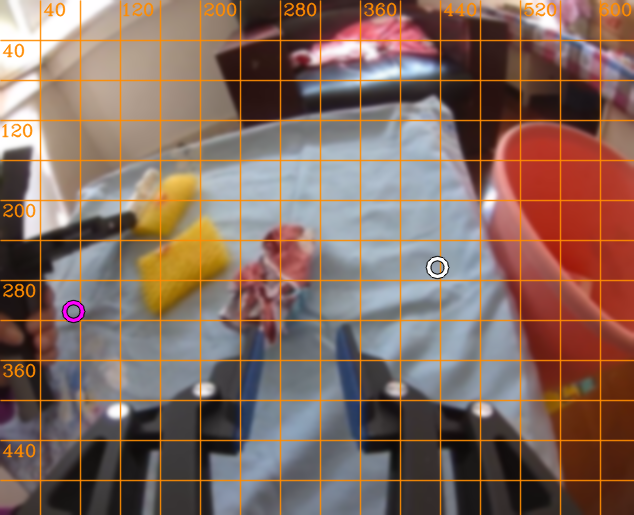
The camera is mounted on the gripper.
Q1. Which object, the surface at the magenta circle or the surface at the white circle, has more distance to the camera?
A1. The surface at the magenta circle

